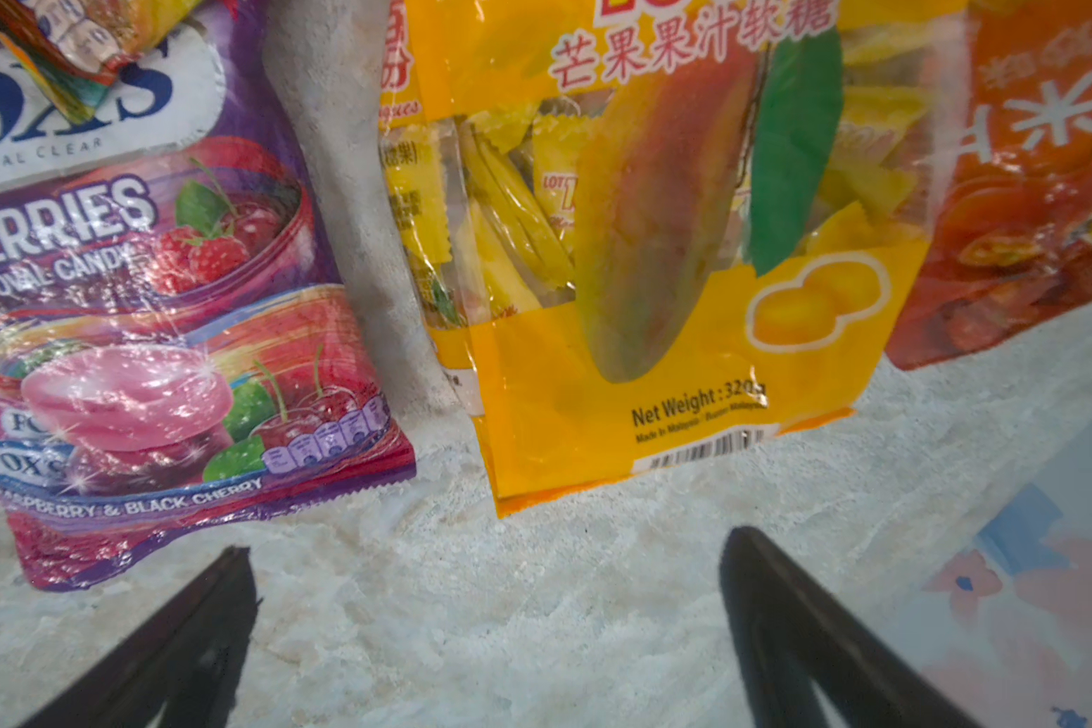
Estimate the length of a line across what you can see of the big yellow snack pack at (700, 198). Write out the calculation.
Actual size ≈ 14.0 cm
Endpoints: (391, 198), (940, 198)
Size in pixels = 940 - 391 = 549 px
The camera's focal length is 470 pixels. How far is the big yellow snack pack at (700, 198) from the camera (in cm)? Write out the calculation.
Distance from the camera = focal length · actual size / size in pixels = 470 · 14.0 / 549 = 12.0 cm
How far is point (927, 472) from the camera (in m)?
0.26
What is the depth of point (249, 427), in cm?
14.4
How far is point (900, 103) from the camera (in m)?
0.12
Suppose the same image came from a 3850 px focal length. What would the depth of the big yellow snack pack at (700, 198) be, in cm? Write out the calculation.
Distance from the camera = focal length · actual size / size in pixels = 3850 · 14.0 / 549 = 98.2 cm
